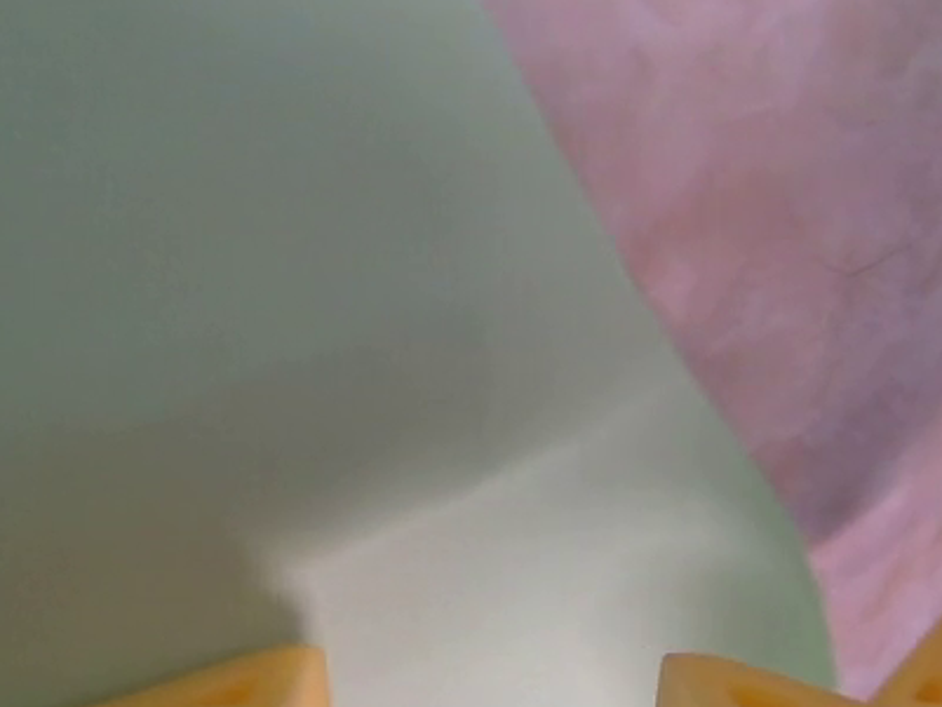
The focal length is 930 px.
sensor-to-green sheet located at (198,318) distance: 3.2 in
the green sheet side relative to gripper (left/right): Left
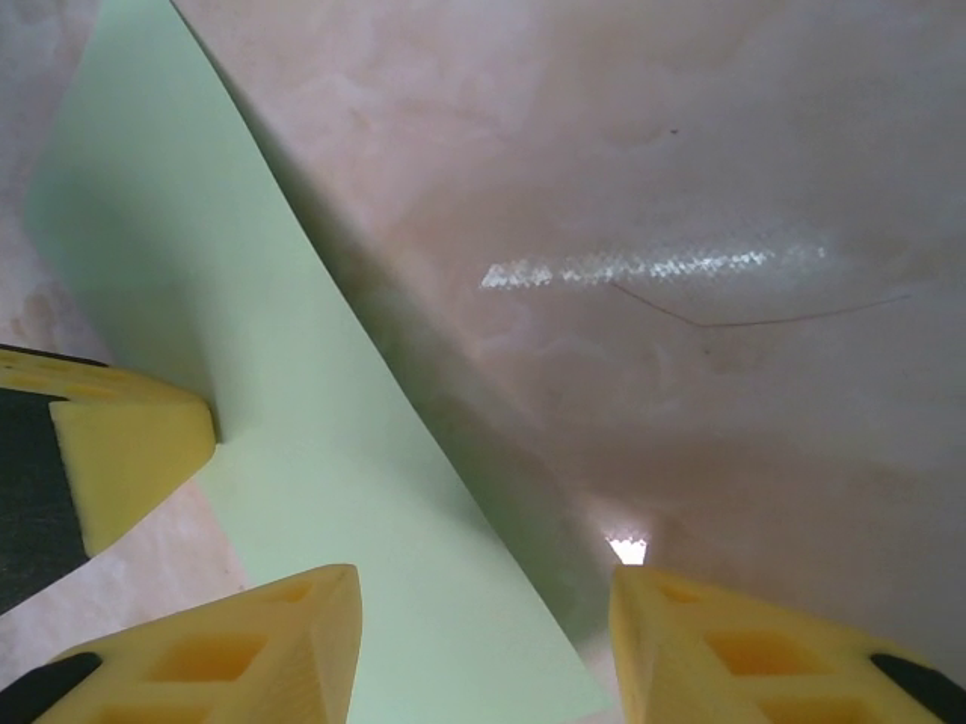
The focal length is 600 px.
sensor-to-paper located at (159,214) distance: 6.0 in
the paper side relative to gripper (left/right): Left
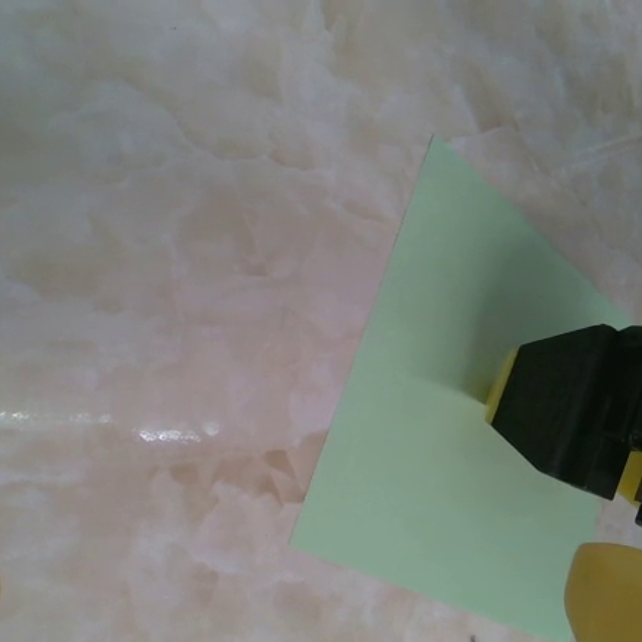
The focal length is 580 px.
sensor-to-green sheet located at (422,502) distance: 9.9 in
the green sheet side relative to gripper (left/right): Right
